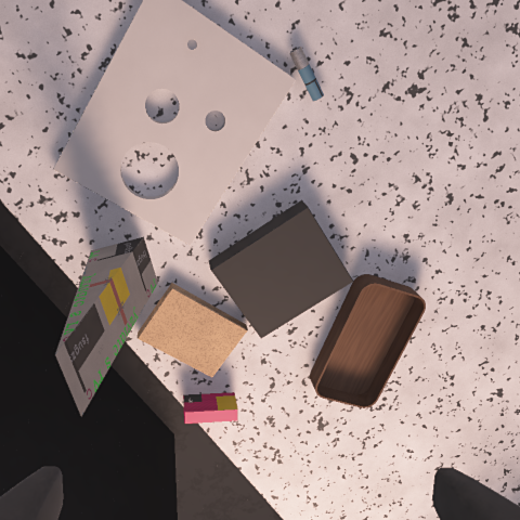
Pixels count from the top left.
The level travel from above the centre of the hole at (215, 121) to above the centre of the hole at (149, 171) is 6.9 centimetres.
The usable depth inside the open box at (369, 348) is 2.1 centimetres.
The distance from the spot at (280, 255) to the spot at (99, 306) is 17.4 centimetres.
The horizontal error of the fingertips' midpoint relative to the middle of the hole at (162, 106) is 7.4 centimetres.
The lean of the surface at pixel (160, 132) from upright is 90 deg.
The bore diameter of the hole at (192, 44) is 0.8 centimetres.
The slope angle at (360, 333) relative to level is 0 deg.
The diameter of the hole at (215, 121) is 1.7 centimetres.
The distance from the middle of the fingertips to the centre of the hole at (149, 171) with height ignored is 3.8 centimetres.
